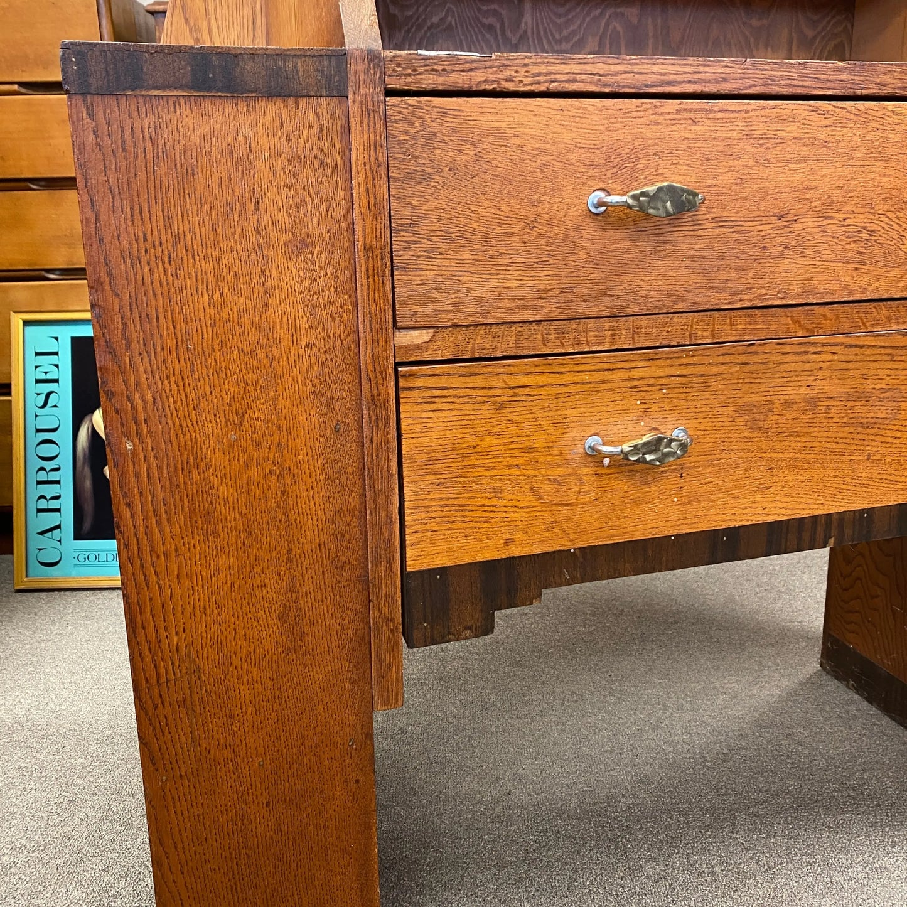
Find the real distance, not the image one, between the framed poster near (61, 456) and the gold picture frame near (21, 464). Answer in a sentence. The vector from the framed poster near (61, 456) to the gold picture frame near (21, 464) has a length of 7cm.
